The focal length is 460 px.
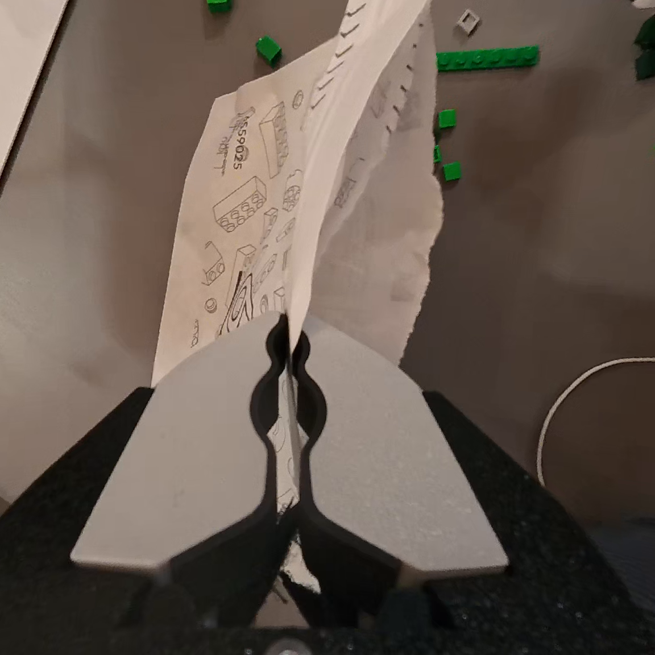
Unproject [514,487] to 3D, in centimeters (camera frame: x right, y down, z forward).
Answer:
(3.0, 2.7, 7.7)

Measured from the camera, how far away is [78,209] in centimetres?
23.8

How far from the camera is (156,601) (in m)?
0.055

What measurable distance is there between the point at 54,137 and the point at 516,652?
281mm

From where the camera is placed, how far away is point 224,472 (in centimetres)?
7.5

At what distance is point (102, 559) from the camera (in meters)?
0.060

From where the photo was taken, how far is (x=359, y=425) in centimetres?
8.7

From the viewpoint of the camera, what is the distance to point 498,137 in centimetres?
24.5

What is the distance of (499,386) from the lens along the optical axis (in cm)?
25.7

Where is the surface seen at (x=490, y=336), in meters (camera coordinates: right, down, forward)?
(0.085, 0.007, 0.254)

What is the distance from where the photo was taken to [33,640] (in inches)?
1.96

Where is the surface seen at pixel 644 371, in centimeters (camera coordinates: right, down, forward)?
(16.4, 2.5, 25.9)

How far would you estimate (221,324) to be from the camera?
208mm
